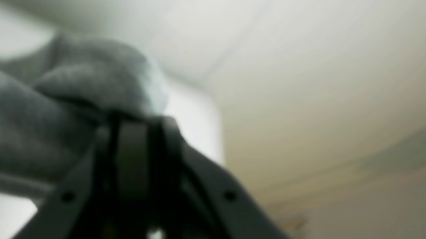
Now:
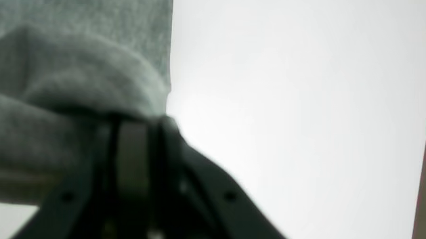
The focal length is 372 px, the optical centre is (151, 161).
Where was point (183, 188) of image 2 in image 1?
on the gripper
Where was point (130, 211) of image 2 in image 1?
on the gripper
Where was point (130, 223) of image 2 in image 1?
on the gripper
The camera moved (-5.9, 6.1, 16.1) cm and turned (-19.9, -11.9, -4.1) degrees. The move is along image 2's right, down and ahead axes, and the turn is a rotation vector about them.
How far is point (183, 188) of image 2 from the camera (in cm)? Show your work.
Match in image 1: it moves with the camera, so can't triangulate
Estimated depth ≈ 9.3 cm
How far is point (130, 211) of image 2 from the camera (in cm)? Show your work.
Match in image 1: it moves with the camera, so can't triangulate
Estimated depth ≈ 9.2 cm
